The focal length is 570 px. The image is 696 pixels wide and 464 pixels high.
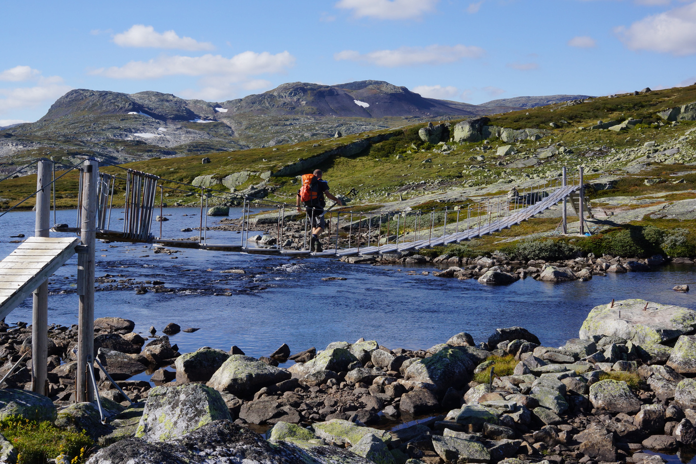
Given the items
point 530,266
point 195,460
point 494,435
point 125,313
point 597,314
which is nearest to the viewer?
point 195,460

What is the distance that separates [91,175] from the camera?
13.3 meters

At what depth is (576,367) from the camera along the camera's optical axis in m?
17.0

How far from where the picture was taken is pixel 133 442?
5.05m

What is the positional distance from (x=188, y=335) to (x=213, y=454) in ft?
65.1

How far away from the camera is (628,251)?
42542 millimetres

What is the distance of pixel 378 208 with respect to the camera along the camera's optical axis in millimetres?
67259

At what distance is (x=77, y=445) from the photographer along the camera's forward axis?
10234 millimetres

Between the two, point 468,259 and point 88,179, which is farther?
point 468,259

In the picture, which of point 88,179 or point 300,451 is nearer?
point 300,451

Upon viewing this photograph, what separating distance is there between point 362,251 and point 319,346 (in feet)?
13.9

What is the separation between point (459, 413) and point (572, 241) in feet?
113

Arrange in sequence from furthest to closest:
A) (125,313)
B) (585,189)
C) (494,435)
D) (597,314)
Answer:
(585,189) > (125,313) > (597,314) > (494,435)

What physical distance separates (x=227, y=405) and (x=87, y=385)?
3.50 meters

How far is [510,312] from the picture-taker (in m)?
28.1

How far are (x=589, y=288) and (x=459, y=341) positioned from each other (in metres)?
15.6

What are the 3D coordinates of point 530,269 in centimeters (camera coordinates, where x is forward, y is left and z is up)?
(3892, -1237, -257)

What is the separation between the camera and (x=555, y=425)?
1333 centimetres

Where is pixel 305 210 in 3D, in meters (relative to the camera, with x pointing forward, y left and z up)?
(18.76, 1.41, 0.72)

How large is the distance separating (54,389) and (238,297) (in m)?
16.5

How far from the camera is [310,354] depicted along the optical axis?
67.4 feet

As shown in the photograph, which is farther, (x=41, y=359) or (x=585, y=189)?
(x=585, y=189)

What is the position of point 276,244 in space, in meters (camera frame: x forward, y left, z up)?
(52.13, 6.57, -1.15)
